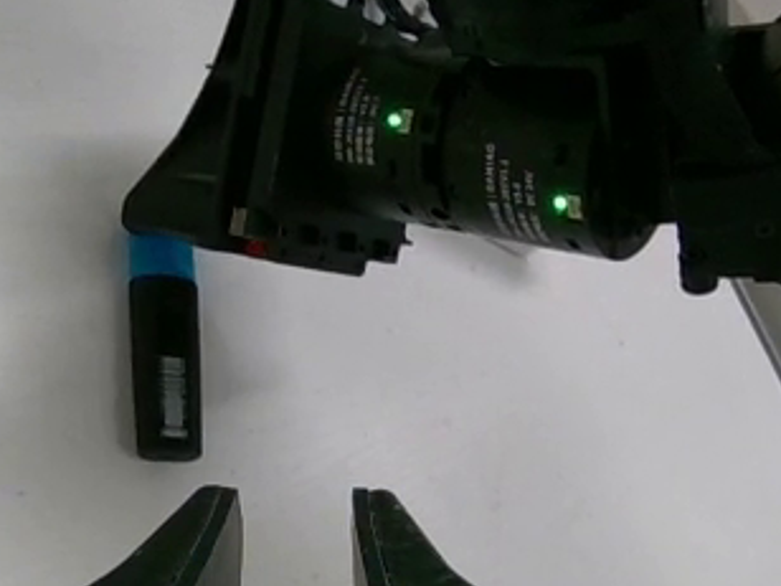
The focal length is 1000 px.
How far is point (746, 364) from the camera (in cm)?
69.9
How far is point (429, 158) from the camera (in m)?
0.29
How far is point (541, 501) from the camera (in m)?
0.50
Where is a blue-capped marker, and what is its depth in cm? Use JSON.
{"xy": [166, 346], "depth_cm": 36.6}
